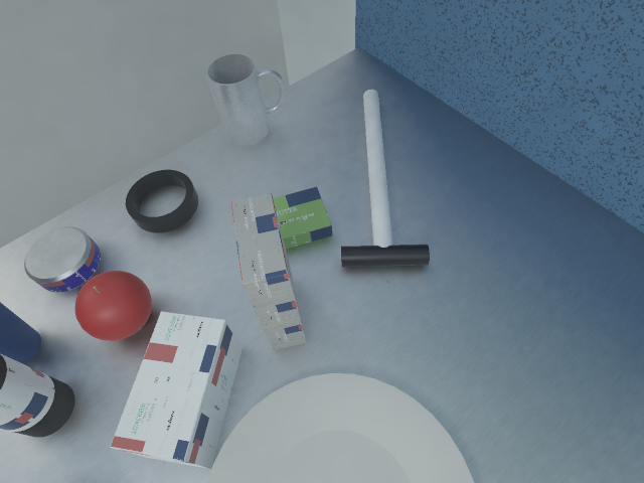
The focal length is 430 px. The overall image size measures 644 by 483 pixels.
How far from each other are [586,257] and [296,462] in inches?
17.01

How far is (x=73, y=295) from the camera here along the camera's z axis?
56.3 centimetres

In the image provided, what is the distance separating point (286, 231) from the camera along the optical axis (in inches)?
22.23

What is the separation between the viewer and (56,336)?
0.533 metres

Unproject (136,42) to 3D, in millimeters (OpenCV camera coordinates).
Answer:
(-366, -392, 848)

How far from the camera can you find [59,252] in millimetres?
558

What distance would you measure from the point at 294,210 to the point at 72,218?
0.331 metres

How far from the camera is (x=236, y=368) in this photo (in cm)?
49.7

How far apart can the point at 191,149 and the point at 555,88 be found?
52.9cm

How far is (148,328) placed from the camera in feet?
1.744

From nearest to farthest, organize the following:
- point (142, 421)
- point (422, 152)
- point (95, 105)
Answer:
point (142, 421) → point (422, 152) → point (95, 105)

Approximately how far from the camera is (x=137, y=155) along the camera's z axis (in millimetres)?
1018

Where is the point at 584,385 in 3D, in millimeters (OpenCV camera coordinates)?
(284, 157, 467)

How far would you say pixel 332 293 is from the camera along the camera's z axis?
0.543m

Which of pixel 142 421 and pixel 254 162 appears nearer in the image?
pixel 142 421

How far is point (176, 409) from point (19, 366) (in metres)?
0.164

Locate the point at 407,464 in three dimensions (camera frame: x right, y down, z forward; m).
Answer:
(0.085, 0.224, 0.432)

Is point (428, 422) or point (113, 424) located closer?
point (428, 422)

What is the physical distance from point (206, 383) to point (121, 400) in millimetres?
149

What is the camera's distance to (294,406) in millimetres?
461

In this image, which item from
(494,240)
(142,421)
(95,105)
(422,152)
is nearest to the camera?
(142,421)

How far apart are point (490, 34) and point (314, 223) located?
346 mm

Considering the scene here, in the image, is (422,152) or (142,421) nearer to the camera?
(142,421)
